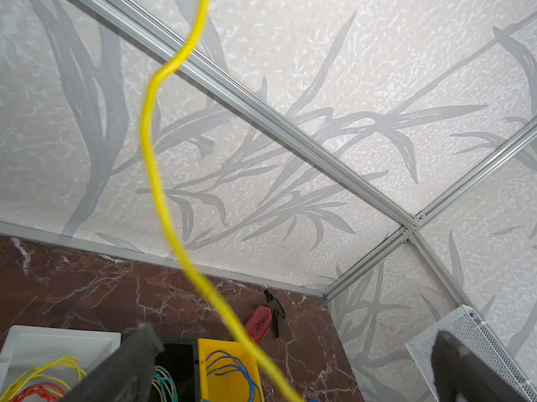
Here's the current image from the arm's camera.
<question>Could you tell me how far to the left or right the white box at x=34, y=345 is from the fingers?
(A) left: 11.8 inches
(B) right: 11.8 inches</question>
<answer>(A)</answer>
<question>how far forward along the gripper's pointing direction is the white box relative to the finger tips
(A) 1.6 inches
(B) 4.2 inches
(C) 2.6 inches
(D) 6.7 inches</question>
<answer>(D)</answer>
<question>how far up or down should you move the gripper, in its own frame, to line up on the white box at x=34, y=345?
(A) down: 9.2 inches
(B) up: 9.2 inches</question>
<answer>(A)</answer>
